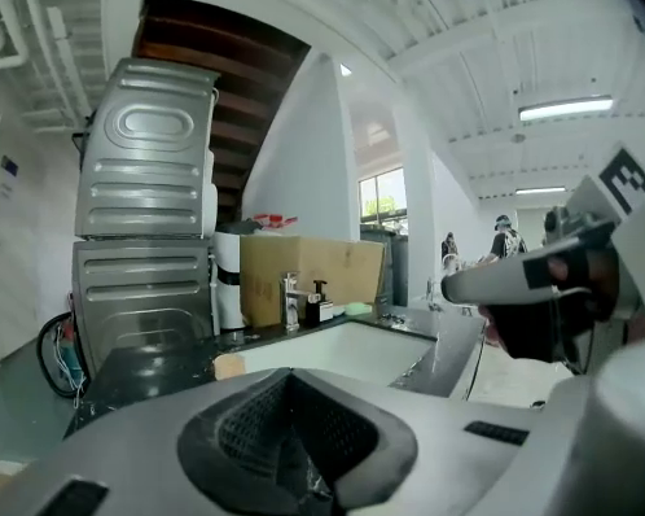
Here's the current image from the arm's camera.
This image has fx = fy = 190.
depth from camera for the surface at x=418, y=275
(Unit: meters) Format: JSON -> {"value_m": 1.67}
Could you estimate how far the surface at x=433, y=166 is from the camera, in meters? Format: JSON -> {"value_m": 1.69}
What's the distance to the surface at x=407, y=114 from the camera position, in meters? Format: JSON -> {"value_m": 1.66}
